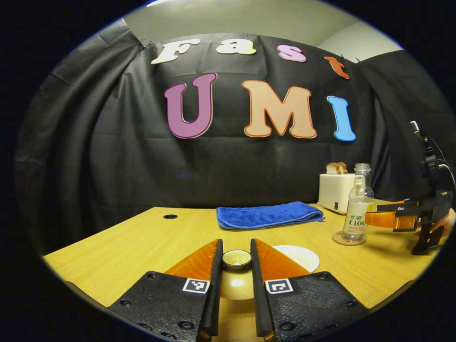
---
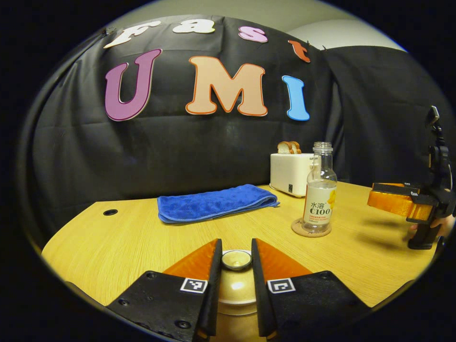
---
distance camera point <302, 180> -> 46.1 centimetres.
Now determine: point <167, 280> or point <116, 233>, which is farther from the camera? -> Point <116, 233>.
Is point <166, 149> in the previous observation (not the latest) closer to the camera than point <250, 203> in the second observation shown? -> Nope.
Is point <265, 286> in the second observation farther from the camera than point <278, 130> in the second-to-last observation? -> Nope.
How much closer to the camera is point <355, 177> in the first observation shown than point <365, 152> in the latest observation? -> 33.9 centimetres.
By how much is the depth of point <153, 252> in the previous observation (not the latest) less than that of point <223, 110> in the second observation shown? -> 30.0 centimetres.
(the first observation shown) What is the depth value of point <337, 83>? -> 60.0 centimetres.
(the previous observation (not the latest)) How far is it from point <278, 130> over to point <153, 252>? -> 65.6 centimetres.
